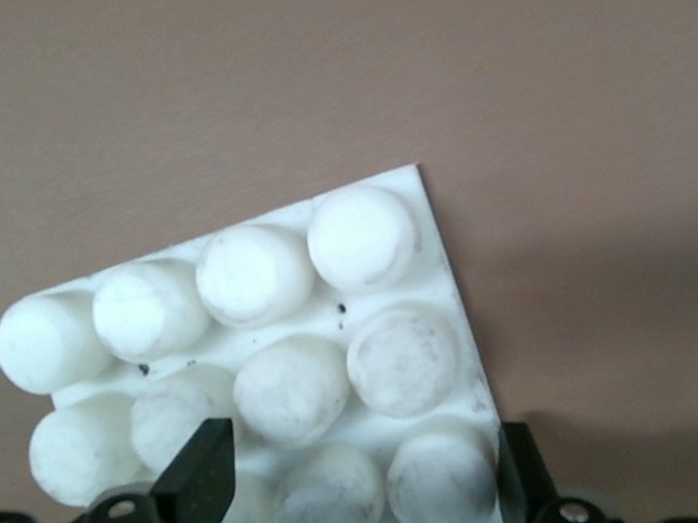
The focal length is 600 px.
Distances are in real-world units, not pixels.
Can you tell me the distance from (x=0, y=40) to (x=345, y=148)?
121 millimetres

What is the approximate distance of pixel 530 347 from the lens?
15.7 centimetres

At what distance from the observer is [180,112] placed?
181 millimetres

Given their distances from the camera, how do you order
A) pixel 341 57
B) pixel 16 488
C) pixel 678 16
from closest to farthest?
pixel 678 16
pixel 341 57
pixel 16 488

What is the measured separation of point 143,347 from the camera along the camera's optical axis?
174mm

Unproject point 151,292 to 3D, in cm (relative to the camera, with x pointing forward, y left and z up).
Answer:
(17.1, 5.4, -0.8)

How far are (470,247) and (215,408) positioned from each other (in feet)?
0.273

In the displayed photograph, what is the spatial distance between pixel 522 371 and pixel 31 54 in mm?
179

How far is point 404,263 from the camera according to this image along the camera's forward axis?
156 millimetres

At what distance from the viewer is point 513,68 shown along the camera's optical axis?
153mm

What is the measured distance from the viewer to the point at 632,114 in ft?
0.478

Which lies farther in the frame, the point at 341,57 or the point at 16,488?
the point at 16,488

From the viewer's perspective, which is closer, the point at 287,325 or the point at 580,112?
the point at 580,112

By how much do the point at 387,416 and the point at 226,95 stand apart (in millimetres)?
104

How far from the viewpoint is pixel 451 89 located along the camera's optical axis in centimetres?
15.8

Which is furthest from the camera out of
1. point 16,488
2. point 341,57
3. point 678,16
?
point 16,488

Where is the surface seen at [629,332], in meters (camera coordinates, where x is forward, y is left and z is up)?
(0.150, -0.073, -0.019)

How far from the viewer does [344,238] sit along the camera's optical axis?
15.6 centimetres

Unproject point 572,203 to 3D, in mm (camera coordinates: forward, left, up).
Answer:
(151, -59, 15)

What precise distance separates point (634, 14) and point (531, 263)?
0.230ft

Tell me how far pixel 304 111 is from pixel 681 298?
0.374 ft

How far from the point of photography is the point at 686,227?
14.4 centimetres

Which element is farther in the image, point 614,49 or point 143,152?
point 143,152
